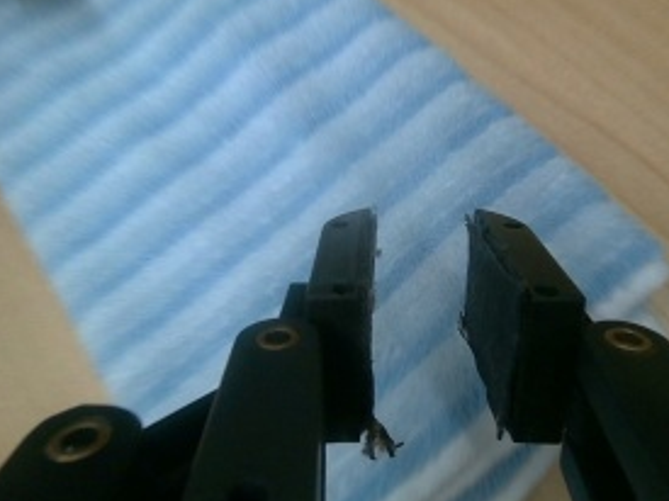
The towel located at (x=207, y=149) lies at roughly 0.19 meters from the camera.
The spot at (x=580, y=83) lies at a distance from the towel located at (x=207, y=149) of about 0.13 meters.
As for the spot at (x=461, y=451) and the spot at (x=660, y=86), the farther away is the spot at (x=660, y=86).
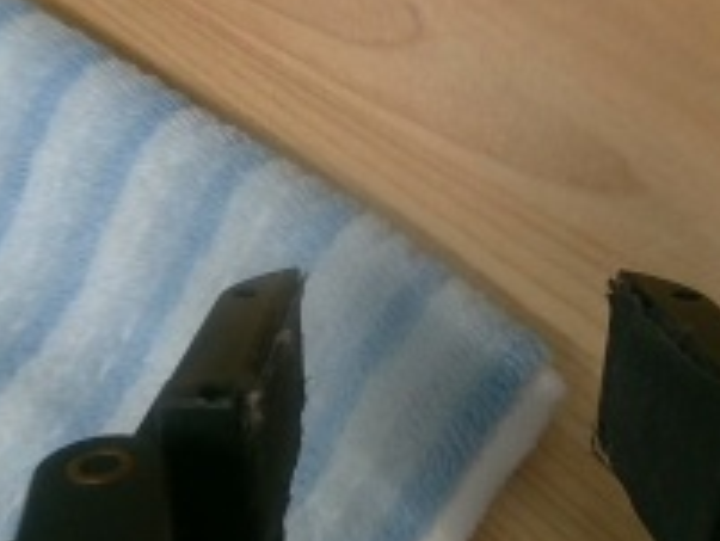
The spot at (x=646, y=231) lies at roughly 0.14 meters from the camera.
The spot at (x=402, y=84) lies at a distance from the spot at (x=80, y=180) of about 0.07 meters.
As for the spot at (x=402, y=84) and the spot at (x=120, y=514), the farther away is the spot at (x=402, y=84).
